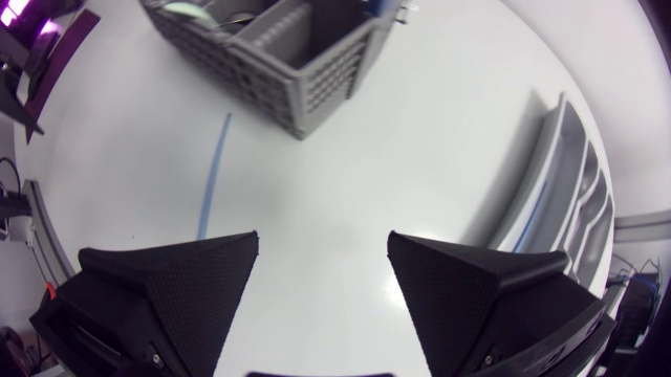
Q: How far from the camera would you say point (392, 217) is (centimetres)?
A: 21.8 cm
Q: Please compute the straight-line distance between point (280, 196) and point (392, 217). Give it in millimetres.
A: 107 mm
